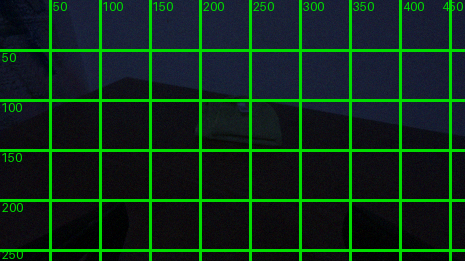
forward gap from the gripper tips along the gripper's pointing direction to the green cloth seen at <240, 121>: 35.9 cm
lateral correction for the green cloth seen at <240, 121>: 1.0 cm to the right
